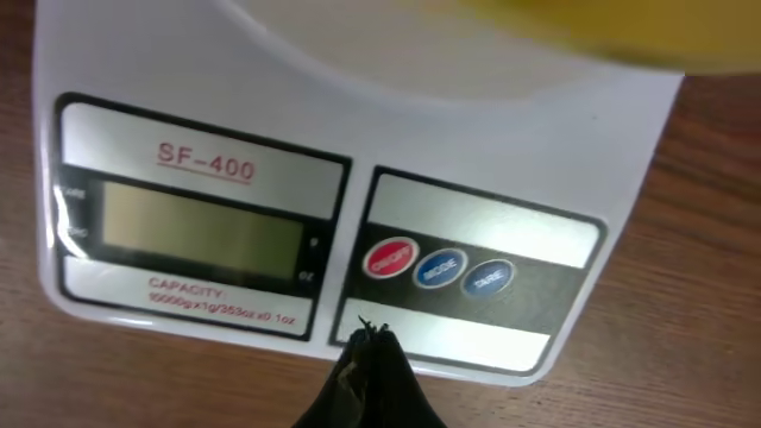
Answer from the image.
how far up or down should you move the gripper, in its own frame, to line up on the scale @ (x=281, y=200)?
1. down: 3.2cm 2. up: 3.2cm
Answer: 2
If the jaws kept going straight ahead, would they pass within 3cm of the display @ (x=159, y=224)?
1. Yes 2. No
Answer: 2
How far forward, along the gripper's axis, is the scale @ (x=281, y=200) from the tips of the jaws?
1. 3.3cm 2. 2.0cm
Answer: 2
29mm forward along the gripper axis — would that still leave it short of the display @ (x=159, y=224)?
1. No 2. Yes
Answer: 1
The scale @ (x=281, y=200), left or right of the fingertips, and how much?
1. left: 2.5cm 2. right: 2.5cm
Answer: 1
